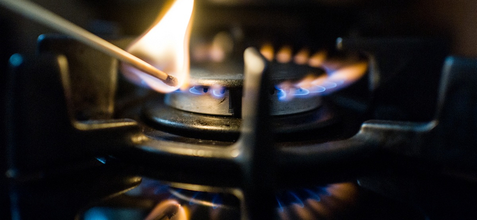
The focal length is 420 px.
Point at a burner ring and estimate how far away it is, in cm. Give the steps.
Location: (229, 123)
Edges: (143, 120), (334, 122)
Size in the image = √((334 − 143)² + (122 − 120)²) = 191 px
True size ≈ 7.1 cm
Distance = focal length × true size / size in the image = 420 × 7.1 / 191 = 15.6 cm
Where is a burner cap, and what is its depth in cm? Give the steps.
Location: (228, 90)
Edges: (166, 94), (324, 72)
Size in the image = √((324 − 166)² + (94 − 72)²) = 160 px
True size ≈ 6.2 cm
Distance = focal length × true size / size in the image = 420 × 6.2 / 160 = 16.3 cm
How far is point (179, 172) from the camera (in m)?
0.139
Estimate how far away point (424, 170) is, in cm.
14.5
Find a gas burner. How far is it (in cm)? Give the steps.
Location: (226, 103)
Edges: (144, 109), (325, 101)
Size in the image = √((325 − 144)² + (109 − 101)²) = 181 px
True size ≈ 6.9 cm
Distance = focal length × true size / size in the image = 420 × 6.9 / 181 = 16.0 cm
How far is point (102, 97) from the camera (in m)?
0.194
